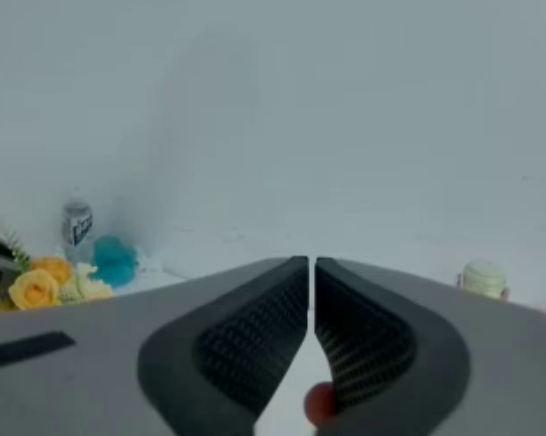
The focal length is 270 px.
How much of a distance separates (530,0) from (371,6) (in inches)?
14.27

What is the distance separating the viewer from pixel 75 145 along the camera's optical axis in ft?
1.969

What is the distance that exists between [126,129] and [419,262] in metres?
0.777

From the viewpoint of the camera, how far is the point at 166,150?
2.081 feet

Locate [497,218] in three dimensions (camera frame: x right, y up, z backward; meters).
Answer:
(0.431, -0.029, -0.427)

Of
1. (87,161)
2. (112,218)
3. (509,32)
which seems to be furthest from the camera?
(112,218)

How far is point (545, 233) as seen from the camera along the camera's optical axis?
40.0cm

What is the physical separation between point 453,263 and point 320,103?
423mm

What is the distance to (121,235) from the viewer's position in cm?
75.6

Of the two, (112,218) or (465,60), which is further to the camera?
(112,218)

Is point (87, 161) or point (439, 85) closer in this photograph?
point (439, 85)

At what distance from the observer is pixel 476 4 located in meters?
0.317

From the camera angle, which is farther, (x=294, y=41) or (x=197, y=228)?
(x=197, y=228)

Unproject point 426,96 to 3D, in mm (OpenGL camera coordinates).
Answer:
(289, 216, -411)

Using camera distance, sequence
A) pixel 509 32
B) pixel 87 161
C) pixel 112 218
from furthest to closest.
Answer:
pixel 112 218 → pixel 87 161 → pixel 509 32

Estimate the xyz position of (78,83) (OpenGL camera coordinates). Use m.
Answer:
(-0.505, 0.295, -0.554)

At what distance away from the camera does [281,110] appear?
0.513 metres

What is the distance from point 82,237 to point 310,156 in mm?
578

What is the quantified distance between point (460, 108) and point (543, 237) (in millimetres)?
331

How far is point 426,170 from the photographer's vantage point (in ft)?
1.477

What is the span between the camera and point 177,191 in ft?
2.130

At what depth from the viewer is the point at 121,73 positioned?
0.639 meters

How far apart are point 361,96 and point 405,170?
16.9 centimetres
